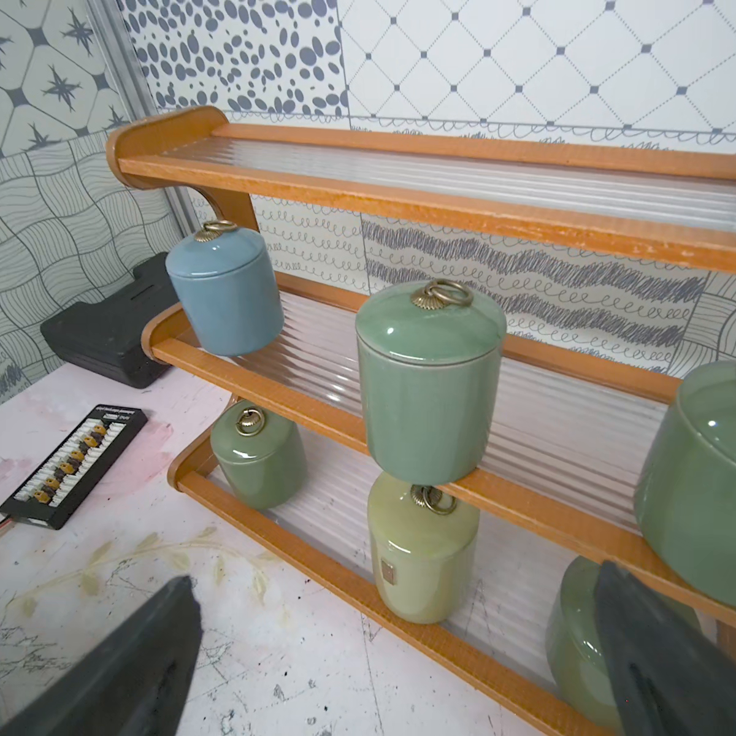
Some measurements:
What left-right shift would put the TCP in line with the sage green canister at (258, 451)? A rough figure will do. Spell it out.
left twelve centimetres
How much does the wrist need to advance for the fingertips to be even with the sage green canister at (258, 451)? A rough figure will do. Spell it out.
twenty-two centimetres
